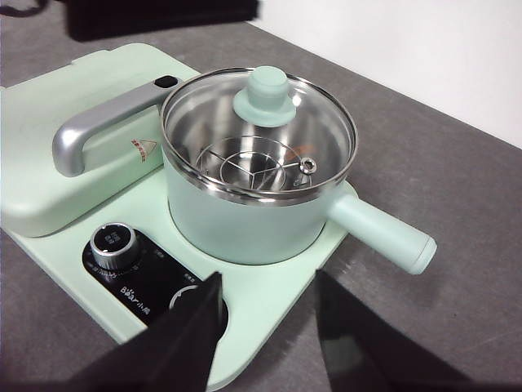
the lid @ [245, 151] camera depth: 0.346 m
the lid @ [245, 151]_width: 0.100 m
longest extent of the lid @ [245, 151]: 0.153 m
